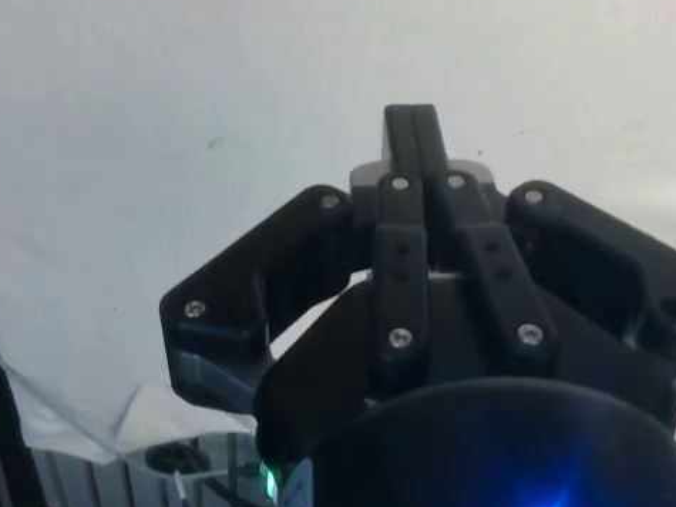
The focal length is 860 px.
The picture puts the surface at (88, 455) at a depth of 951 millimeters.
The surface at (88, 455) and the surface at (117, 363) are 175 millimeters apart.
Looking through the camera, the surface at (23, 101) is about 630 millimeters away.
From the lens, the surface at (117, 363) is about 836 millimeters away.
The z-distance from the camera to the surface at (4, 295) is 775 millimeters.
In this image, the surface at (26, 386) is behind the surface at (508, 170) by roughly 208 millimeters.
Measured point to point, the surface at (26, 386) and the surface at (23, 101) are 353 millimeters apart.
